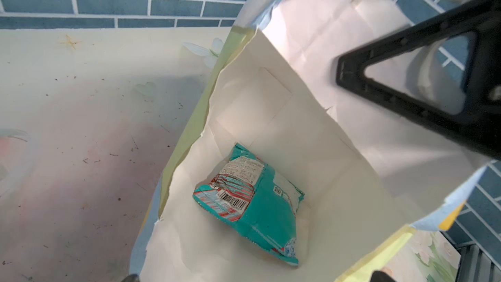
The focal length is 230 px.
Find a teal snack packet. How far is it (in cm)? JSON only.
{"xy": [251, 206], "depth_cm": 25.7}
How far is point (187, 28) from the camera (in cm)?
51.7
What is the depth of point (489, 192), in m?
0.47
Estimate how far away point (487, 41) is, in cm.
9.7
